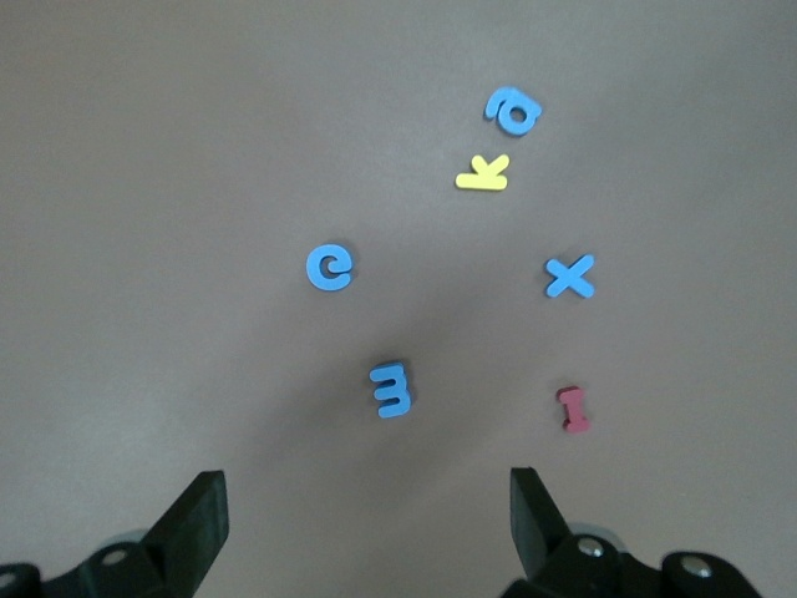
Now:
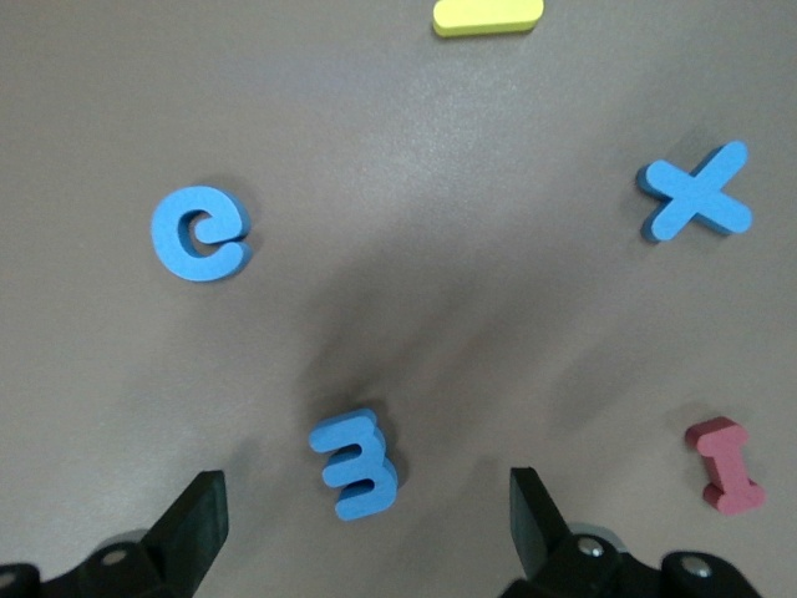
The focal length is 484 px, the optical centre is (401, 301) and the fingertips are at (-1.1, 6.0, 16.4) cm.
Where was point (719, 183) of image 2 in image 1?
[580, 273]
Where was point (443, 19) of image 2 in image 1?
[460, 183]
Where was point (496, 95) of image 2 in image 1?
[481, 217]
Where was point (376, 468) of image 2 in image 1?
[401, 392]
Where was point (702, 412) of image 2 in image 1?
[565, 383]
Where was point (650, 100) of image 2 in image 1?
[553, 229]
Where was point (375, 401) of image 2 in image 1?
[405, 359]
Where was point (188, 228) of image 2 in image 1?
[325, 264]
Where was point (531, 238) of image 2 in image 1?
[490, 287]
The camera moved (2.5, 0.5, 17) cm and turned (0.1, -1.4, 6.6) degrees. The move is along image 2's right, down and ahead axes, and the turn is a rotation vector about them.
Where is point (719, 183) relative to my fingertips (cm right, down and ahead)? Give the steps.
Match in image 1: (580, 273)
Lens distortion: small
Corrected for the turn = (580, 273) rotated by (-0.1, 1.4, -6.6) degrees = (589, 252)
Shift in x = 589 − 719 = -130 px
Pixels from centre = 589 − 401 = 188 px
Depth = (focal length × move right − pixels from centre × move ahead) ÷ shift = (484 × 2.5 − 188 × 17) ÷ (-130) = (1210 − 3196) ÷ (-130) = -1986 ÷ (-130) = 15.3 cm
Right of the camera ≈ 10.2 cm
Down from the camera ≈ -3.8 cm
Offset = (right, down, depth) − fingertips = (10.2, -3.8, 15.3) − (-1.1, 6.0, 16.4) = (11.3, -9.8, -1.1) cm
Is that point where the fingertips would close? no
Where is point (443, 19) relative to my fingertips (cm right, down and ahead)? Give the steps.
Match in image 1: (460, 183)
Lens distortion: small
Corrected for the turn = (460, 183) rotated by (-0.1, 1.4, -6.6) degrees = (458, 177)
Shift in y = 177 − 19 = 158 px
Pixels from centre = 177 − 301 = -124 px
Depth = (focal length × move down − pixels from centre × move ahead) ÷ shift = (484 × 0.5 − (-124) × 17) ÷ 158 = (242 − (-2108)) ÷ 158 = 2350 ÷ 158 = 14.9 cm
Right of the camera = (x − centre x) × depth ÷ focal length = (443 − 401) × 14.9 ÷ 484 = 1.3 cm
Down from the camera = (y − centre y) × depth ÷ focal length = (19 − 301) × 14.9 ÷ 484 = -8.7 cm
Offset = (right, down, depth) − fingertips = (1.3, -8.7, 14.9) − (-1.1, 6.0, 16.4) = (2.4, -14.7, -1.5) cm
Is that point where the fingertips would close? no
